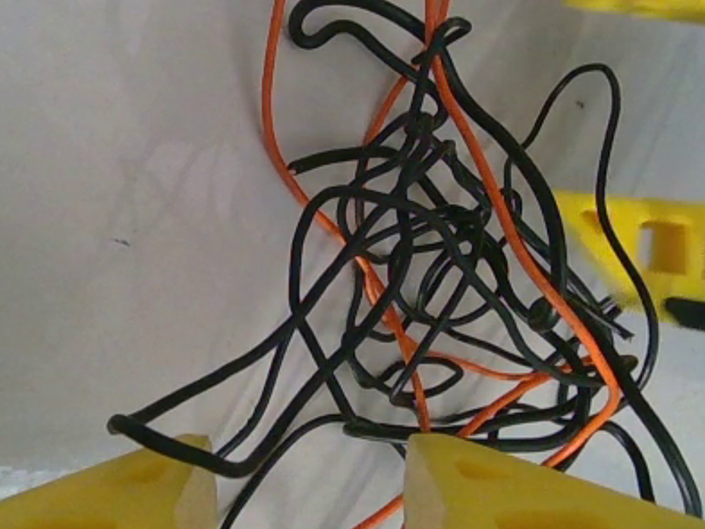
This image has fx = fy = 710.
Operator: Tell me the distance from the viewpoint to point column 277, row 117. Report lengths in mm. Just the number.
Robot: 138
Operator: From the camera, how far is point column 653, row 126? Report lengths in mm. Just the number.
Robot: 245
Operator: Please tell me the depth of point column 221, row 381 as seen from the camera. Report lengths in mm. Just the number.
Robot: 138
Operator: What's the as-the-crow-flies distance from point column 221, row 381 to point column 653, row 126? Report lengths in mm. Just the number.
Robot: 181
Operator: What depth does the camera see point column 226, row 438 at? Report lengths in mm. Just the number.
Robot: 143
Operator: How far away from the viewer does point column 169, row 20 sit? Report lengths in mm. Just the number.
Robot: 118
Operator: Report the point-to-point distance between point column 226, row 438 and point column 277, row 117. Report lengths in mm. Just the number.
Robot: 65
